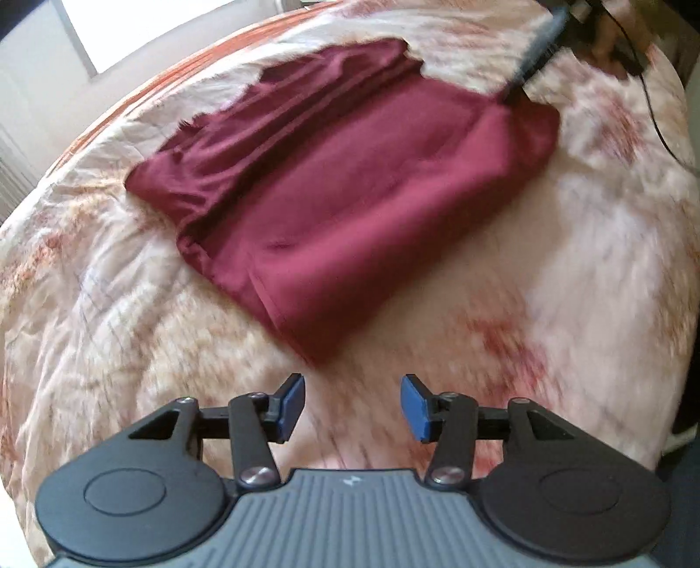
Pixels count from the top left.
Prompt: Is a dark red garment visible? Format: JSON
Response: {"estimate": true}

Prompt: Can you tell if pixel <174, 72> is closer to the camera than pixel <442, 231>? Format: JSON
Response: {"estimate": false}

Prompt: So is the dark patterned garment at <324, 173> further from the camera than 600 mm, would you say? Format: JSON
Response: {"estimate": null}

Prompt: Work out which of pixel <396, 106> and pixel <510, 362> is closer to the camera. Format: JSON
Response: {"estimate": "pixel <510, 362>"}

